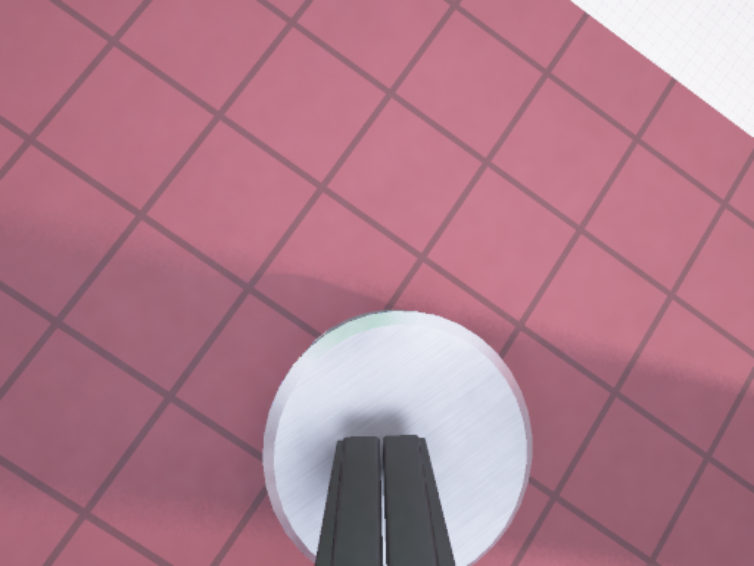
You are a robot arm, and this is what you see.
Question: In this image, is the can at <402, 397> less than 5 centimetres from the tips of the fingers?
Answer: yes

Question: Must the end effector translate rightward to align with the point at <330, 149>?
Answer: no

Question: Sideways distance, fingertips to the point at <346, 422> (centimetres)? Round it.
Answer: Estimate: 1 centimetre to the left.

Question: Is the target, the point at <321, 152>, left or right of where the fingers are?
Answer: My answer: left.

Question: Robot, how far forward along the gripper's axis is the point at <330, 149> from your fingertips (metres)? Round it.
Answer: That'd be 0.08 metres.

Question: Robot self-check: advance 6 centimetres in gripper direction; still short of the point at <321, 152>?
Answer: yes

